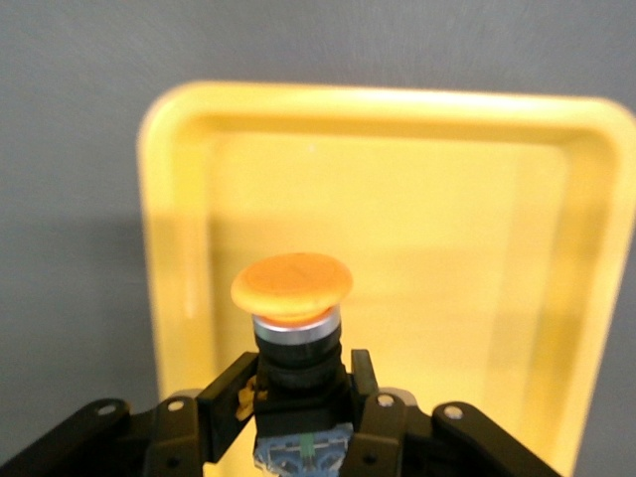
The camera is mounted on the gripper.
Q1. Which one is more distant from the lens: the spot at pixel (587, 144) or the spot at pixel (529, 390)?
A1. spot at pixel (529, 390)

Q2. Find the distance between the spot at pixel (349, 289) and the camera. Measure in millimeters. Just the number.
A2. 135

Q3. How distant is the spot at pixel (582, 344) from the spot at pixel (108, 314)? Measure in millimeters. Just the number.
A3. 309

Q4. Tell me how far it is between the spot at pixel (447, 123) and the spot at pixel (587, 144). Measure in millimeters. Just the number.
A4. 83

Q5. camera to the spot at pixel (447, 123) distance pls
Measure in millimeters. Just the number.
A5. 211

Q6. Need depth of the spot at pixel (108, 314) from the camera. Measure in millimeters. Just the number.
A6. 261

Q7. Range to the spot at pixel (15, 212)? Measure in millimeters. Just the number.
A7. 242

